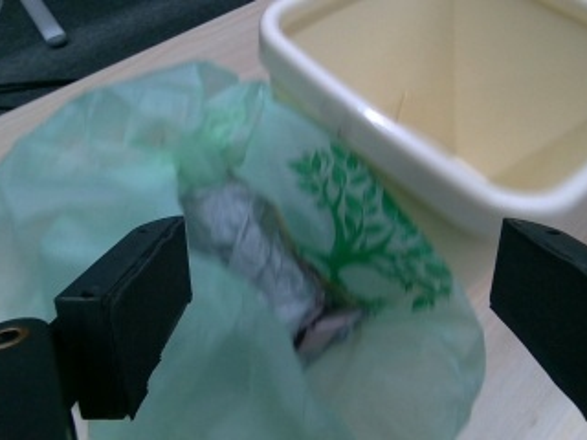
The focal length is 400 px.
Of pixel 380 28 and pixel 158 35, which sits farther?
pixel 158 35

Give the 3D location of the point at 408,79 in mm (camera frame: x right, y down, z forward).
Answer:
(82, -100, 282)

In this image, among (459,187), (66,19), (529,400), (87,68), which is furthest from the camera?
(66,19)

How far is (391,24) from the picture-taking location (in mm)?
242

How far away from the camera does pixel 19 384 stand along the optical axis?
0.172ft

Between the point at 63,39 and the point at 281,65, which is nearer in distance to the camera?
the point at 281,65

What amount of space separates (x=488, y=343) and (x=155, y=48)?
1.343ft

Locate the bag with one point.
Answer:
(99, 156)

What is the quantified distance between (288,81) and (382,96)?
109 mm

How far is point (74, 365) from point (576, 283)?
89mm

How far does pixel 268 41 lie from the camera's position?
0.192 metres

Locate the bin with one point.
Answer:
(393,129)

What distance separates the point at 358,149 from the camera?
17.7cm

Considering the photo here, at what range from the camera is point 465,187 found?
152 millimetres

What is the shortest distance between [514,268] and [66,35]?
178.5cm

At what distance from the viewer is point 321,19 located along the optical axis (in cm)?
21.4

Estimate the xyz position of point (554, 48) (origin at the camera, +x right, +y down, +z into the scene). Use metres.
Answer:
(0.150, -0.098, 0.222)

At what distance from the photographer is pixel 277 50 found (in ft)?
0.622

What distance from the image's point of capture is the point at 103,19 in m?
1.539
